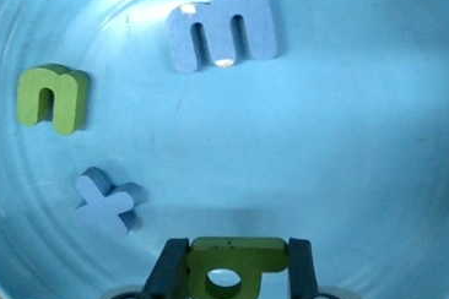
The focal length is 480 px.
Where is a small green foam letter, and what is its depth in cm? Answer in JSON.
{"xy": [48, 86], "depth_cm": 17.3}
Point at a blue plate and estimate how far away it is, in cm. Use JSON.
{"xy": [362, 142], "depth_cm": 17.5}
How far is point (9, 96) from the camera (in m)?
0.18
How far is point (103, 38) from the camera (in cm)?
17.4
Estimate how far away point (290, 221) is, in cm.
18.7
